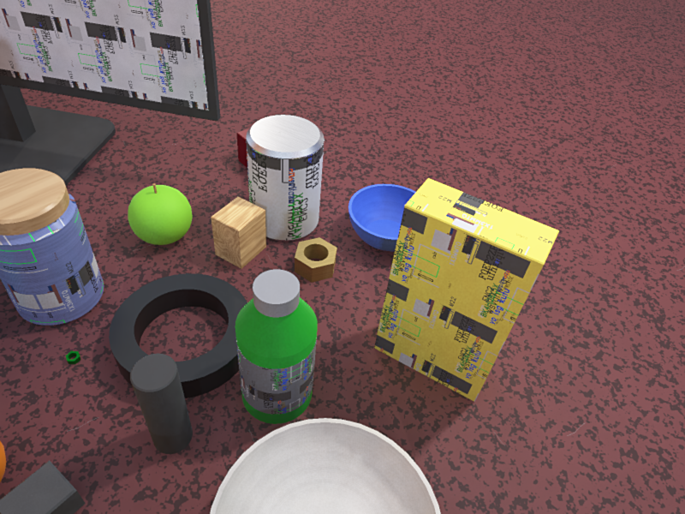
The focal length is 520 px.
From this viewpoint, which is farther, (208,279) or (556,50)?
(556,50)

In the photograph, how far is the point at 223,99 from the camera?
2.460 feet

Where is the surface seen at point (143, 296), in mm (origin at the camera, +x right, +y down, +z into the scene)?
(-172, 34, 451)

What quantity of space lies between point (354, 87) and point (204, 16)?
1.222ft

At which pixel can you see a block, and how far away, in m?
[239, 231], 0.482 m

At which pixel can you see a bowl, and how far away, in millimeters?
(378, 213), 583 millimeters

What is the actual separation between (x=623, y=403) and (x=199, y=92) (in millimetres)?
485

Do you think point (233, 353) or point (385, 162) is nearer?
point (233, 353)

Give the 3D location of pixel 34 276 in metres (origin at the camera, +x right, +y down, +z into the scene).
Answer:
(-0.238, 0.015, 0.403)

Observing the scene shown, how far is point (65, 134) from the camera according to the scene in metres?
0.64

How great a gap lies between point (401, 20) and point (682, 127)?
537 mm

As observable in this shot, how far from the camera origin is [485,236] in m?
0.33

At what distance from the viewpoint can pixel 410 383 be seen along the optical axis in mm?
440

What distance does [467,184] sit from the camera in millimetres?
651

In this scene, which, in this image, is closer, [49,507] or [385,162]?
[49,507]

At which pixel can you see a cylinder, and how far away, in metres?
[162, 402], 0.331 metres

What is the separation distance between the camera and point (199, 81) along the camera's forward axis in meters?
0.51

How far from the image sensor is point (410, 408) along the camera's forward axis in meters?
0.42

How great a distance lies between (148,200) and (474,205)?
308mm

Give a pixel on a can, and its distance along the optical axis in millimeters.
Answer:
[286, 174], 486 millimeters

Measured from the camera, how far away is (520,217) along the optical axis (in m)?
0.35
